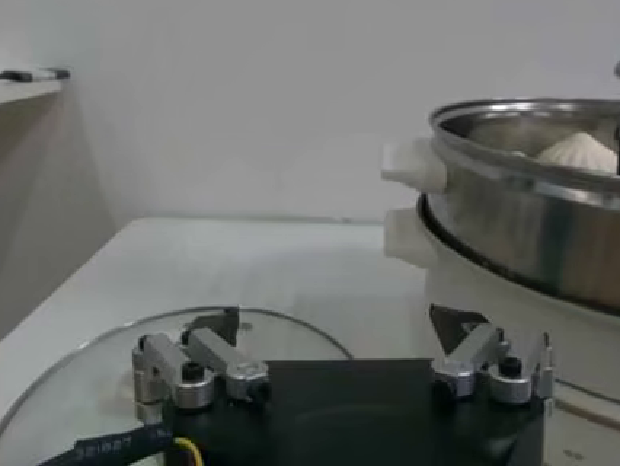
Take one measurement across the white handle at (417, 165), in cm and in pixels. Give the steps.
True size: about 4.3 cm
Endpoints: (382, 165), (444, 165)
Apparent size = 444 - 382 = 62 px
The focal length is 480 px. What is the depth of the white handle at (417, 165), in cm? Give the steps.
Depth = focal length * true size / apparent size = 480 * 4.3 / 62 = 33.3 cm
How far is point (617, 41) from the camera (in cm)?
61.5
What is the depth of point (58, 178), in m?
0.743
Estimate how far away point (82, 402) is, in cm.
38.1
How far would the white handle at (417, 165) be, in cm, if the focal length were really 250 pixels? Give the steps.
Depth = focal length * true size / apparent size = 250 * 4.3 / 62 = 17.3 cm
